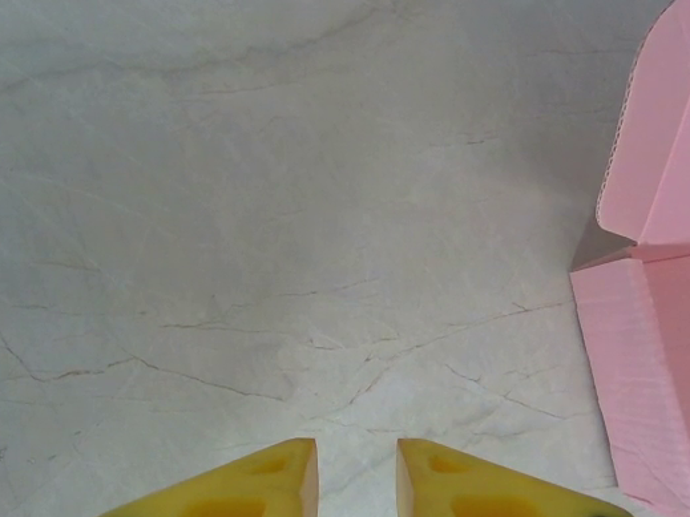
The spot at [367, 427] lies at a distance from the desk at [201, 215] of about 110 mm.
The desk at [201, 215] lies at roughly 213 mm from the camera.
The camera is separated from the spot at [160, 8] by 222 mm.
